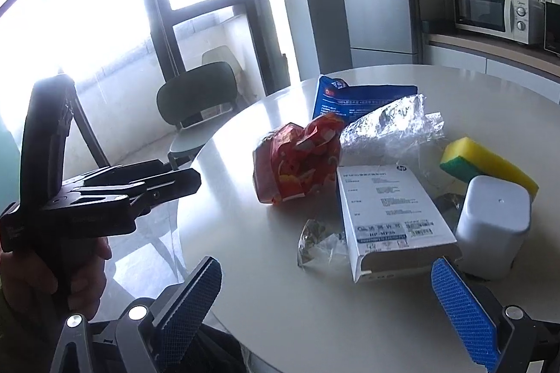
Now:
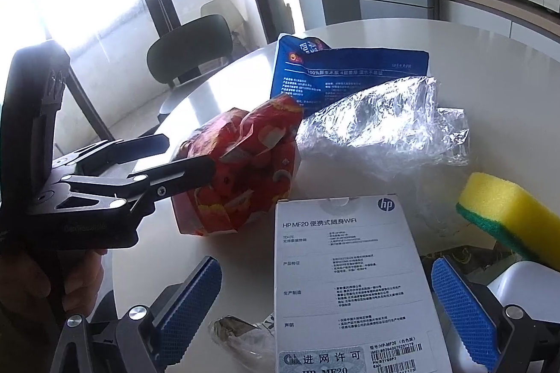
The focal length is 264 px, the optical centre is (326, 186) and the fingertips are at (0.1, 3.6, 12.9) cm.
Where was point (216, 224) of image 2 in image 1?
[292, 190]
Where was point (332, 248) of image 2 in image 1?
[374, 184]
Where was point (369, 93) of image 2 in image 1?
[386, 107]
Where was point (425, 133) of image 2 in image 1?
[420, 123]
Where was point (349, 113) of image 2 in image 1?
[375, 119]
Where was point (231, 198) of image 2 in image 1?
[300, 174]
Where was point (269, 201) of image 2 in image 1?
[324, 177]
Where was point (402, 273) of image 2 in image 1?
[416, 195]
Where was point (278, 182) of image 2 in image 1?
[330, 165]
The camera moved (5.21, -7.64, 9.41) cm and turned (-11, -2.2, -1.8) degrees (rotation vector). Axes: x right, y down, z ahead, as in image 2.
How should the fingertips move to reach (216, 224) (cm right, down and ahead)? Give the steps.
Match in image 1: (292, 190)
Lens distortion: small
Without the rotation = (292, 190) rotated by (11, 2.2, 1.8) degrees = (303, 138)
Shift in x = 303 − 216 = 87 px
Pixels from centre = 303 − 326 = -23 px
Depth = (focal length × move right − pixels from centre × move ahead) / shift = (264 × 5.21 − (-23) × 9.41) / 87 = (1375.44 − (-216.43)) / 87 = 1591.87 / 87 = 18.3 cm
Right of the camera ≈ -8.2 cm
Down from the camera ≈ 2.9 cm
From the fingertips = (right, down, depth) − fingertips = (-8.2, 2.9, 18.3) − (0.1, 3.6, 12.9) = (-8.3, -0.7, 5.4) cm
Would the fingertips close on that exact spot? no
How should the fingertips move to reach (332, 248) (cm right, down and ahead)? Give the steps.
Match in image 1: (374, 184)
Lens distortion: small
Without the rotation = (374, 184) rotated by (11, 2.2, 1.8) degrees = (386, 134)
Shift in y = 134 − 248 = -114 px
Pixels from centre = 134 − 186 = -52 px
Depth = (focal length × move down − pixels from centre × move ahead) / shift = (264 × (-7.64) − (-52) × 9.41) / (-114) = (-2016.96 − (-489.32)) / (-114) = -1527.64 / (-114) = 13.4 cm
Right of the camera = (x − centre x) × depth / focal length = (332 − 326) × 13.4 / 264 = 0.3 cm
Down from the camera = (y − centre y) × depth / focal length = (248 − 186) × 13.4 / 264 = 3.1 cm
From the fingertips = (right, down, depth) − fingertips = (0.3, 3.1, 13.4) − (0.1, 3.6, 12.9) = (0.2, -0.5, 0.5) cm
Would the fingertips close on that exact spot? maybe
